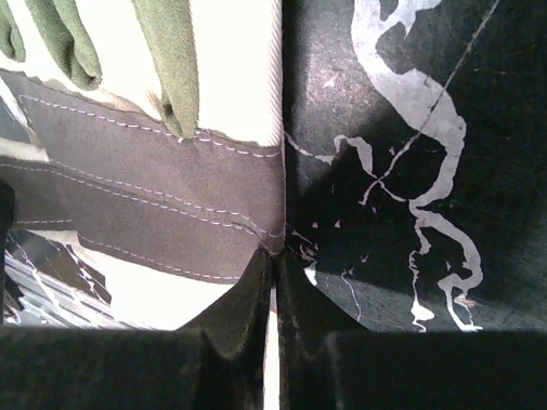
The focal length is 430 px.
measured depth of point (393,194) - 10.9 cm.
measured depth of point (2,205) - 18.9 cm.
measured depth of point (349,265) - 13.6 cm.
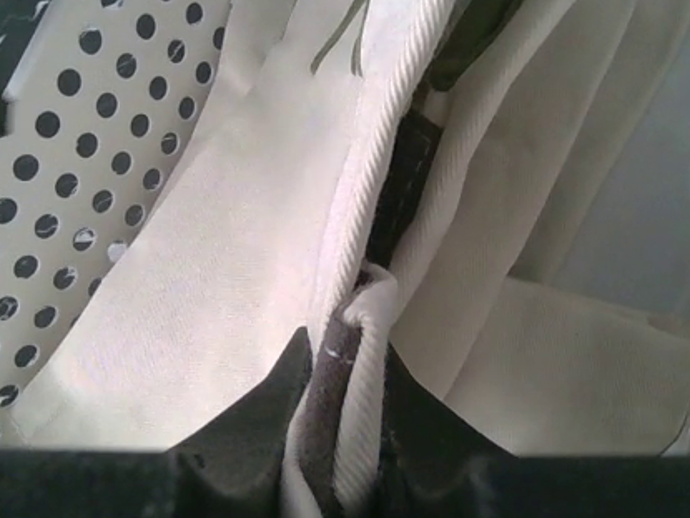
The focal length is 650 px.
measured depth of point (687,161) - 18.4 cm.
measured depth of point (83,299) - 22.5 cm.
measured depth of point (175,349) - 20.1 cm.
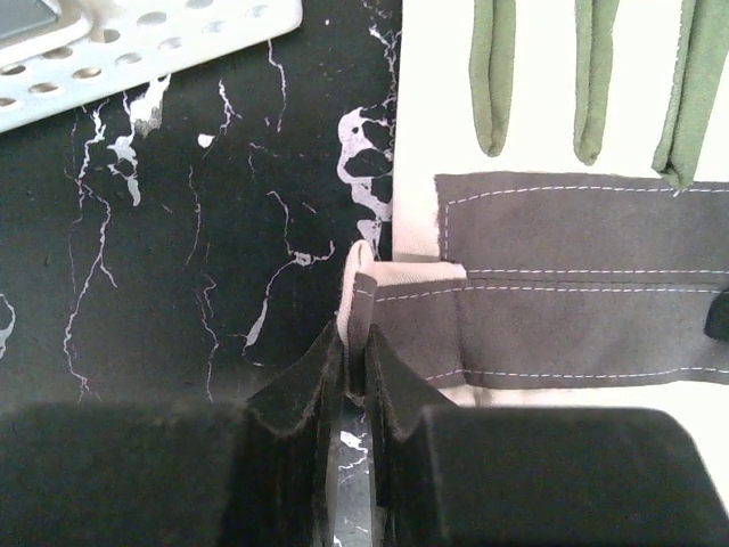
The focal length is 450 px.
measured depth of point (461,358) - 16.4 cm.
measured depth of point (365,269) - 16.0 cm.
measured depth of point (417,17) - 16.3 cm.
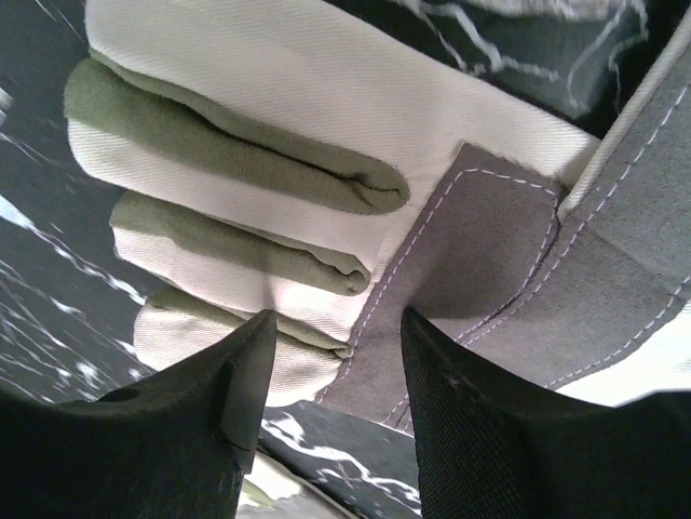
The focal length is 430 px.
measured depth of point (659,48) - 9.1 cm.
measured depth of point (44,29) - 11.5 cm.
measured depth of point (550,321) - 12.7 cm.
